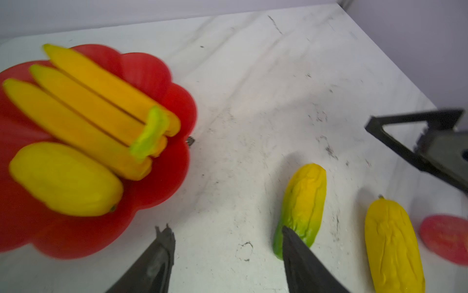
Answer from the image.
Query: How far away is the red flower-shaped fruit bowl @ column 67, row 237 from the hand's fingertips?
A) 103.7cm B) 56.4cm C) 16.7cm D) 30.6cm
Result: C) 16.7cm
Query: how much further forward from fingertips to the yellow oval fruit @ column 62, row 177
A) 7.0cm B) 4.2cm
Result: A) 7.0cm
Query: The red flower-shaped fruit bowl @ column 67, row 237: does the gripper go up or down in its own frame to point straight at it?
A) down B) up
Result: A) down
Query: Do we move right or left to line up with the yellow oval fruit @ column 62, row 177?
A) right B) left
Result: B) left
